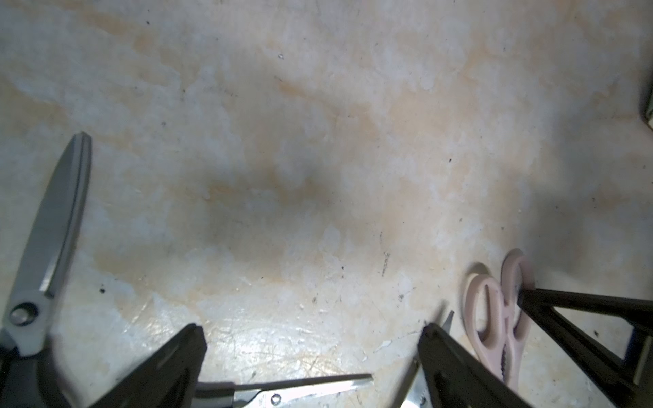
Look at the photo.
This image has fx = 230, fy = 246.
depth from camera for the point at [325, 59]
Report lengths in cm. A rough figure will do. Don't use digits.
fifteen centimetres
What's the distance between the point at [348, 104] and the point at [67, 313]? Report lengths in cm. A rough figure will do. Don't use digits.
nineteen centimetres
in the picture how much farther away the point at [555, 280] is than the point at [380, 79]
Report lengths in cm. A rough figure will do. Don't use digits.
five centimetres
Judging by depth only, is the point at [250, 121] nearer to the viewer than the point at [497, 67]? Yes or no?
yes
Distance of the point at [67, 313] from the lens? Report lengths in cm. A rough figure will do. Don't use digits.
eleven centimetres
The point at [348, 104] is how far from the camera? Report lengths in cm. A rough figure will do. Don't use digits.
fifteen centimetres
what's the real distance the point at [250, 121] to the point at [555, 280]
Report lengths in cm. A rough figure will do. Don't use digits.
twenty-nine centimetres
